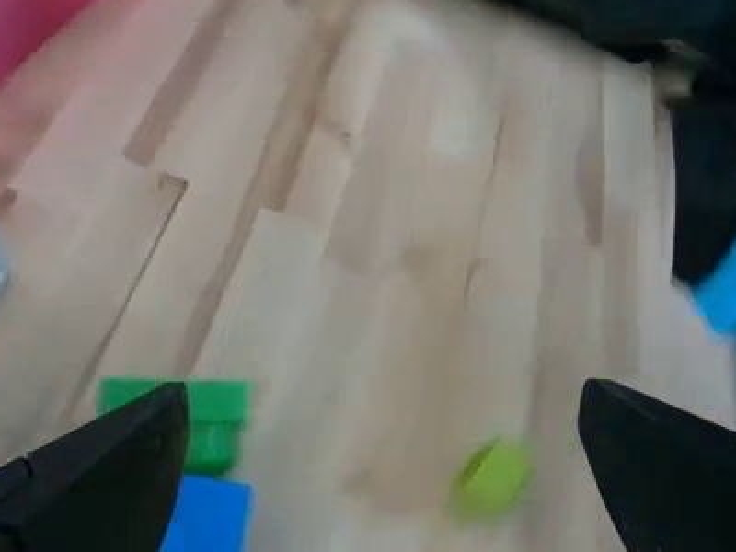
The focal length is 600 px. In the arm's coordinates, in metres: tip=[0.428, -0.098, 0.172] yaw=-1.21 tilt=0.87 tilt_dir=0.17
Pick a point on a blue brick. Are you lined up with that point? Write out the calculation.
Blue brick: pixel (210, 516)
Where the gripper would land if it went straight down: (272, 538)
Error right in the image ≈ -0.029 m
Error up in the image ≈ 0.003 m
Image right, in the arm's axes = (cos(yaw), sin(yaw)) = (cos(-1.21), sin(-1.21)) = (0.353, -0.936)
Image up, in the arm's axes = (-sin(yaw), cos(yaw)) = (0.936, 0.353)
Move = error right · image right + error up · image up = -0.029 · (0.353, -0.936) + 0.003 · (0.936, 0.353) = (-0.007, 0.028) m
New position = tip + move = (0.428, -0.098) + (-0.007, 0.028) = (0.421, -0.070) m
Length of the move = √((-0.007)² + 0.028²) = 0.029 m
Lined up (within 0.02 m)? 0.029 ≥ 0.02, so no
